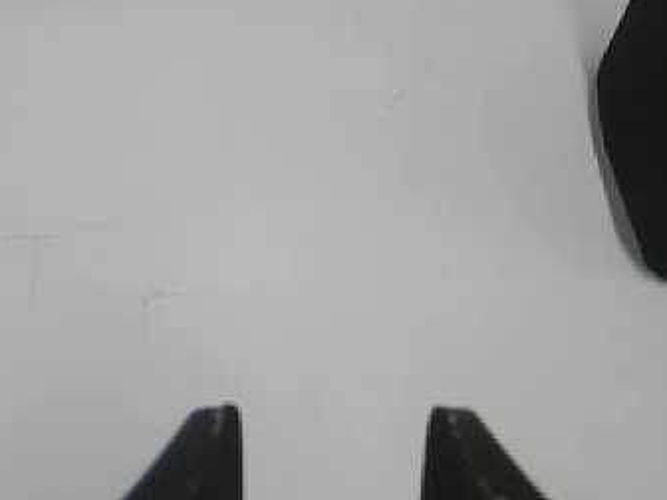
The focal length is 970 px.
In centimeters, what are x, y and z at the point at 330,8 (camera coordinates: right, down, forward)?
(-0.2, -14.6, 58.6)

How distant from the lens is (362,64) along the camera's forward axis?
0.554 m

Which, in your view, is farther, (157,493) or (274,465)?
(274,465)

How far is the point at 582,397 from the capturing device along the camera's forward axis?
0.420 meters

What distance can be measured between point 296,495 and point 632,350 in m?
0.164

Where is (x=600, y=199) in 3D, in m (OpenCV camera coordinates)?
(0.135, -0.026, 0.496)

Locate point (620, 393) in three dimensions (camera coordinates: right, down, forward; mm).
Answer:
(123, 61, 422)

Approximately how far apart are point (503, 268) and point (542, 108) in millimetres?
120

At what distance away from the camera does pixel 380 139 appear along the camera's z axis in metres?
0.516

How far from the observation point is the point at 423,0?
1.953 feet

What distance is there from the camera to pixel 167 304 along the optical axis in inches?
17.36

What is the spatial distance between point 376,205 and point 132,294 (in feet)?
0.420

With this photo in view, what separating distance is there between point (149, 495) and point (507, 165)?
43.3 centimetres

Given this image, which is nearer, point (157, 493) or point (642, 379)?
point (157, 493)

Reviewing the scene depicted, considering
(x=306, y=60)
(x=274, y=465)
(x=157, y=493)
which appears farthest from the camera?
(x=306, y=60)

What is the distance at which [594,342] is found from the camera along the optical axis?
43.9 cm

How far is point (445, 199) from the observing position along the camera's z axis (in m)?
0.491

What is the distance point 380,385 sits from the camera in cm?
41.9

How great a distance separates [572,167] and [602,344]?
4.35 inches

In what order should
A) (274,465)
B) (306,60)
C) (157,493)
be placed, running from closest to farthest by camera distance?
(157,493), (274,465), (306,60)

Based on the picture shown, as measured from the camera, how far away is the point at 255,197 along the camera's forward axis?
484 mm

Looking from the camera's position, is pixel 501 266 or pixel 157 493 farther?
pixel 501 266

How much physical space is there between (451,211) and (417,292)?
5.5 cm
